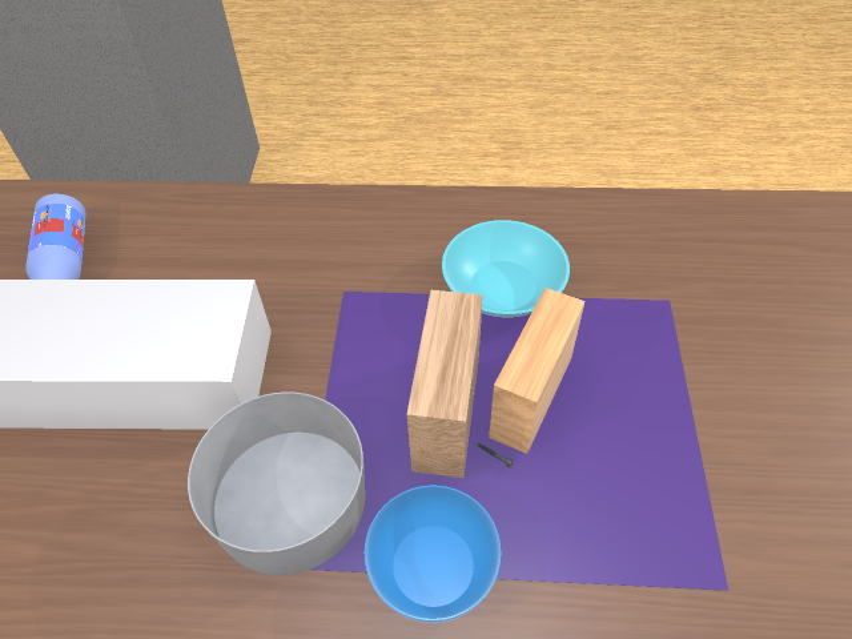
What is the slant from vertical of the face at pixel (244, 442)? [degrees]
5
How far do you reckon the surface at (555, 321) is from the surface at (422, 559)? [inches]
8.4
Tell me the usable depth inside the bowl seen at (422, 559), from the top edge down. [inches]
1.3
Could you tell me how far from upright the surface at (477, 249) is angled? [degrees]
43
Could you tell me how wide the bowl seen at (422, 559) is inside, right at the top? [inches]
3.8
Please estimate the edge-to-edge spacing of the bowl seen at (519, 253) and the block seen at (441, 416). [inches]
1.2
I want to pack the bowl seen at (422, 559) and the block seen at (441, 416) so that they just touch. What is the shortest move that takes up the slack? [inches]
1.0
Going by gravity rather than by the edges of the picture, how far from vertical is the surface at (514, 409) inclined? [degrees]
0
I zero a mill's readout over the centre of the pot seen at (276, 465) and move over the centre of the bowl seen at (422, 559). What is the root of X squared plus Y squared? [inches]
5.0
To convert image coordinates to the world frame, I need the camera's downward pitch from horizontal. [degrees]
52
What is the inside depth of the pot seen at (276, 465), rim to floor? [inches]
2.2
